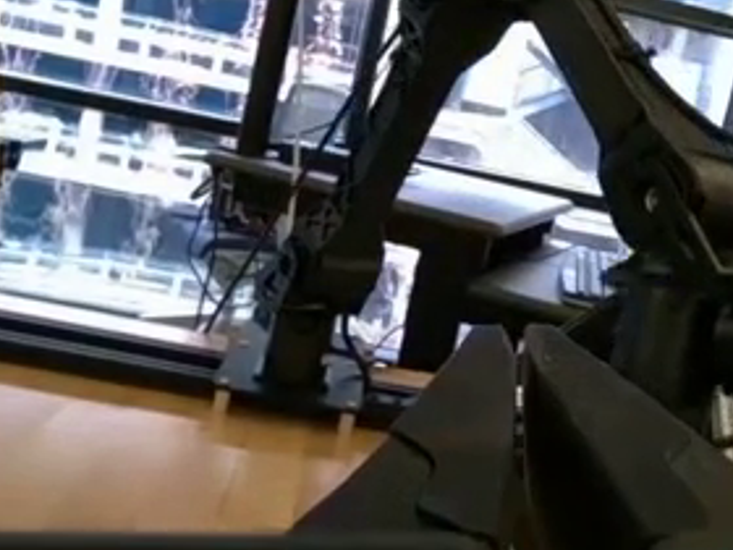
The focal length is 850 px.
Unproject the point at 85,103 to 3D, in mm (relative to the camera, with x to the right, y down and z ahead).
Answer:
(-817, -504, 2501)

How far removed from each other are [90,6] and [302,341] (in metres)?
2.021

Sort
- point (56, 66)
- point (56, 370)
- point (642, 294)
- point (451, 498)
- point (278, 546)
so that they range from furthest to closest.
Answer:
1. point (56, 66)
2. point (56, 370)
3. point (642, 294)
4. point (451, 498)
5. point (278, 546)

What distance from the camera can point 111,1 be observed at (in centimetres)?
243.6

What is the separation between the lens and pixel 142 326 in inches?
33.17

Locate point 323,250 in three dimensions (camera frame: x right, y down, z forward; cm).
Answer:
(-3.4, -2.1, 70.3)

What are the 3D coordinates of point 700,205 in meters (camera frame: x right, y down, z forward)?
(0.179, -0.037, 0.441)

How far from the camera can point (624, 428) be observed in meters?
0.076

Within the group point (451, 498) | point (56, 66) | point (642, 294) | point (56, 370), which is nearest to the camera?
point (451, 498)

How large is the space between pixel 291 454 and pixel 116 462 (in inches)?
5.32

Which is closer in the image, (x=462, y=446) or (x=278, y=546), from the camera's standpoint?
(x=278, y=546)

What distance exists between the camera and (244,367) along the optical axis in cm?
77.6

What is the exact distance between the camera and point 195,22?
243.8cm

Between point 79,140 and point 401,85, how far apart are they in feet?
6.881

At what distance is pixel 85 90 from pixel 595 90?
2.254 meters

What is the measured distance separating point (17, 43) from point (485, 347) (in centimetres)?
267.0

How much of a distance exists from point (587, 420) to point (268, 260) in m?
0.691

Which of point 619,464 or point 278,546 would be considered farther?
point 619,464

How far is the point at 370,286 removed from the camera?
72.6cm

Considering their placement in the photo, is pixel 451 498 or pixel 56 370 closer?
pixel 451 498

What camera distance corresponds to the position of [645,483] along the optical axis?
0.066m

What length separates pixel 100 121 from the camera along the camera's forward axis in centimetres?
251.4

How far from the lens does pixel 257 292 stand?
0.766 m
